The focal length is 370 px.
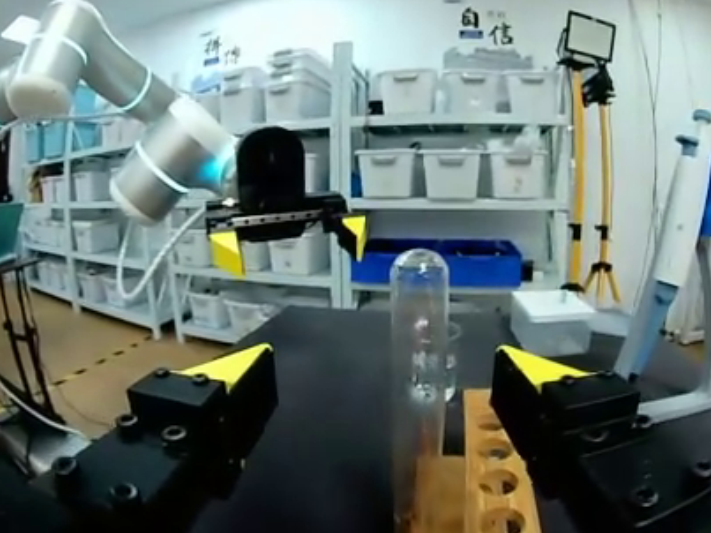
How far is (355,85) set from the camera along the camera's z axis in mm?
1961

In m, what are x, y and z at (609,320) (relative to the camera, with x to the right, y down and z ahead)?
(0.408, 0.102, 0.501)

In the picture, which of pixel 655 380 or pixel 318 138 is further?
pixel 318 138

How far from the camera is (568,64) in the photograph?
1.318 meters

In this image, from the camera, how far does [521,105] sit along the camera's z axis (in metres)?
1.572

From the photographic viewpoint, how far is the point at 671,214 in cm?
20.8

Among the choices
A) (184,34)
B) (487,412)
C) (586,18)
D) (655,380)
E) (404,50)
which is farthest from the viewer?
(184,34)

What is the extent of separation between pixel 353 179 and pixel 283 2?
166.4 cm

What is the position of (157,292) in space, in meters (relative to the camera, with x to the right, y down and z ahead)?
(-1.501, 0.233, 2.551)

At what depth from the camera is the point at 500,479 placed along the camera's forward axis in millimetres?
167

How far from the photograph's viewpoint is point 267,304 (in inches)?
85.38

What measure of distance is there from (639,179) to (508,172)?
1180mm

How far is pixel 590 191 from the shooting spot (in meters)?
1.952

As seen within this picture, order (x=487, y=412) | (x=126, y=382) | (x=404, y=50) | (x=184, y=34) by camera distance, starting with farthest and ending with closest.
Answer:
(x=184, y=34)
(x=404, y=50)
(x=126, y=382)
(x=487, y=412)

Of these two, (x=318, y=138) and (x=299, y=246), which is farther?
(x=318, y=138)

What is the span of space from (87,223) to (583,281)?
3722 millimetres

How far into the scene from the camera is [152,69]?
2.657 metres

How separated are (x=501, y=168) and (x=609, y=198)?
0.675 meters

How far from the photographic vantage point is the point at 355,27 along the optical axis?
2180 mm

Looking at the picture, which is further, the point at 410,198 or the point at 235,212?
the point at 410,198

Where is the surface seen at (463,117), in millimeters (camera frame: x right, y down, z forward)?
(515, -712, 1637)

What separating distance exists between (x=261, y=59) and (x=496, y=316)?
8.377ft

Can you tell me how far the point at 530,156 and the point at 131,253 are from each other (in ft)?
10.050
